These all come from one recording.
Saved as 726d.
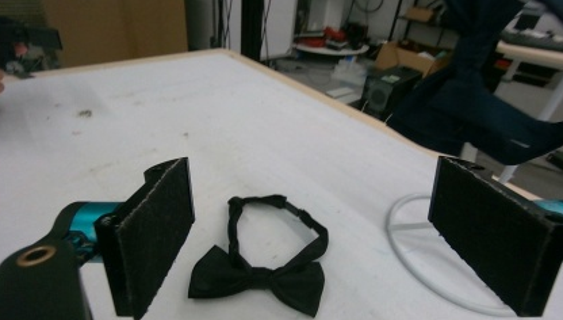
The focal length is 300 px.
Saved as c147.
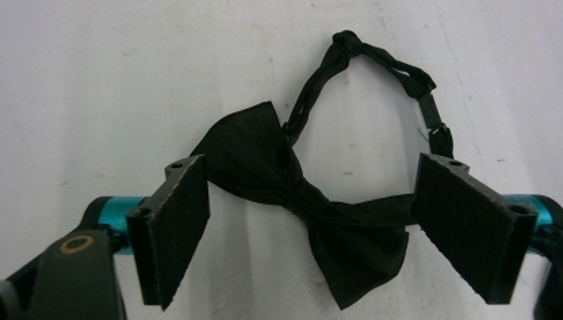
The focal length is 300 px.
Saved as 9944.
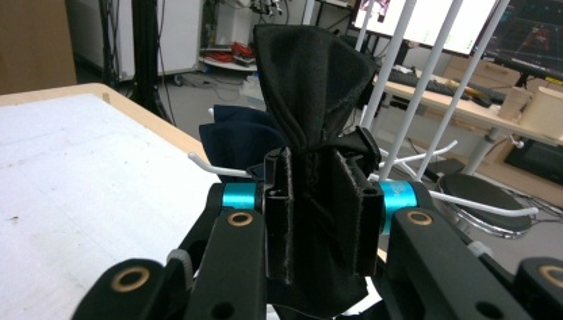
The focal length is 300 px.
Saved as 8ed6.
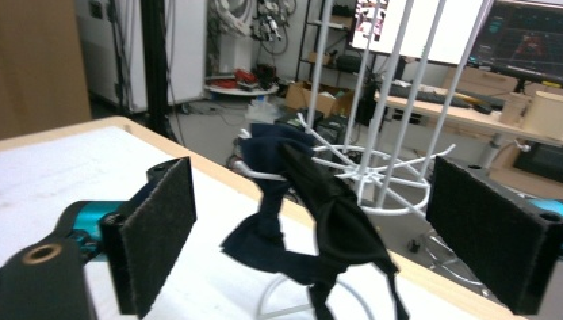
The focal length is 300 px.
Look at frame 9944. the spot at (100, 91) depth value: 69.7 cm
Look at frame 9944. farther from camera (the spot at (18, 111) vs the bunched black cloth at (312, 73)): the spot at (18, 111)
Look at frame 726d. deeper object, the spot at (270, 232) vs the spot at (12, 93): the spot at (12, 93)
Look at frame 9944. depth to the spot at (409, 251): 6.1 cm
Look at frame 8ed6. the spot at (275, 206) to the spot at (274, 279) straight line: 20.5 cm
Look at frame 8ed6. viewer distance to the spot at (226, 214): 47.2 cm
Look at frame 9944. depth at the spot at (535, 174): 206.0 cm
